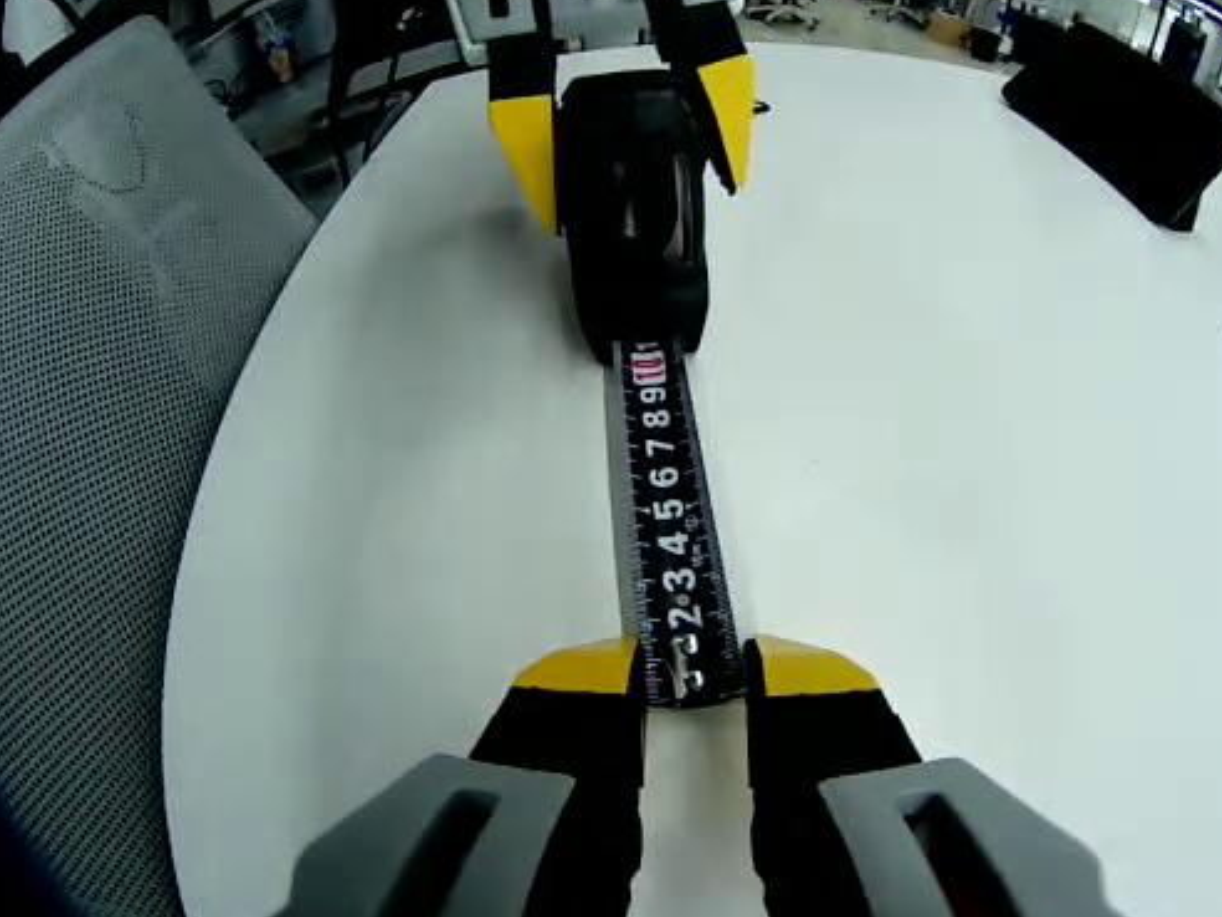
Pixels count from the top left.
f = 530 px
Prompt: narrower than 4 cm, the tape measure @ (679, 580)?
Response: yes

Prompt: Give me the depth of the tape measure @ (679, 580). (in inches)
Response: 5.0 in or so.

